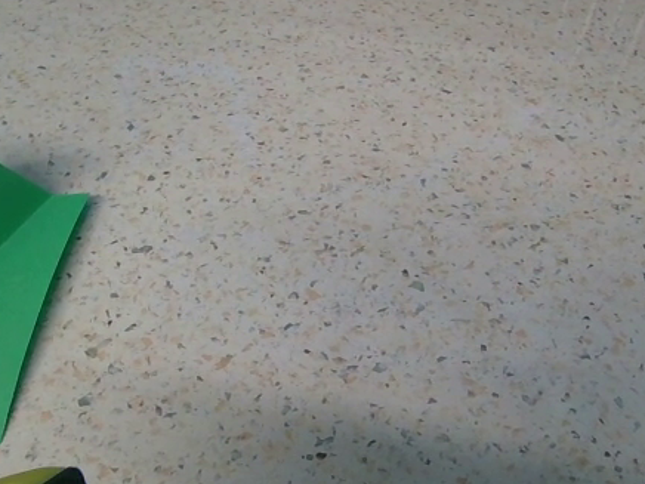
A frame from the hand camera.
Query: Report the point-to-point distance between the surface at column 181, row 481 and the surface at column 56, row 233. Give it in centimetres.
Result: 10.8
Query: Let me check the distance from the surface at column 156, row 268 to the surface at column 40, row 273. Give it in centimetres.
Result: 3.9
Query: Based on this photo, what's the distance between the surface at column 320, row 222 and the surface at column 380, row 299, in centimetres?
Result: 4.2
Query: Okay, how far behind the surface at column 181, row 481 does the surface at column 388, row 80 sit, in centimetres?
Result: 12.4
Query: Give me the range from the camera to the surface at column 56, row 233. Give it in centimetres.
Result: 21.9
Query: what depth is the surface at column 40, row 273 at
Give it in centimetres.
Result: 20.6
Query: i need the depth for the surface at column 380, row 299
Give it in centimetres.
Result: 20.0
